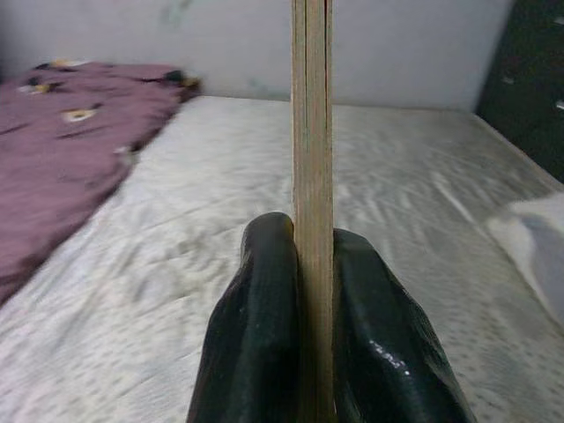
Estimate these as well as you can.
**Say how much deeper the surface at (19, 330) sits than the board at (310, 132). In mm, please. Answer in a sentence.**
The additional distance from the camera to the surface at (19, 330), beyond the board at (310, 132), is 401 mm.

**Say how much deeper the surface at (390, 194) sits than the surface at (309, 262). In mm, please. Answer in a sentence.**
The additional distance from the camera to the surface at (390, 194), beyond the surface at (309, 262), is 742 mm.

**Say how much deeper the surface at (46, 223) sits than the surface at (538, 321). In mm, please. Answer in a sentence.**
The additional distance from the camera to the surface at (46, 223), beyond the surface at (538, 321), is 92 mm.

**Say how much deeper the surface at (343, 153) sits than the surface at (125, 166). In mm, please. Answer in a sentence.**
The additional distance from the camera to the surface at (343, 153), beyond the surface at (125, 166), is 141 mm.

